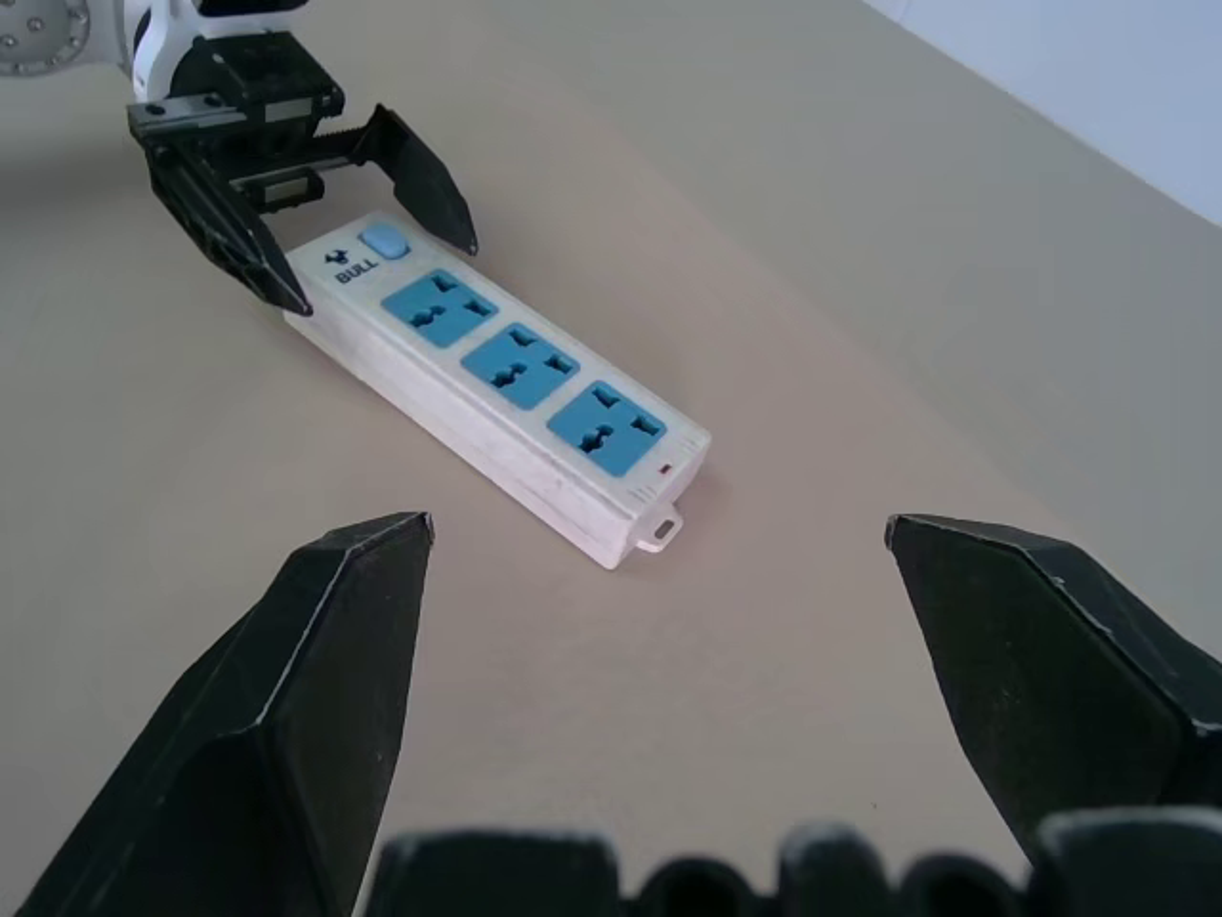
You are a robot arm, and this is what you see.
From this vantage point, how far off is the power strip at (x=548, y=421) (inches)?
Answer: 10.6in
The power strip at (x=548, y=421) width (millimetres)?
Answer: 61mm
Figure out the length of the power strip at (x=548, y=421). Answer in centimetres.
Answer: 17.9cm
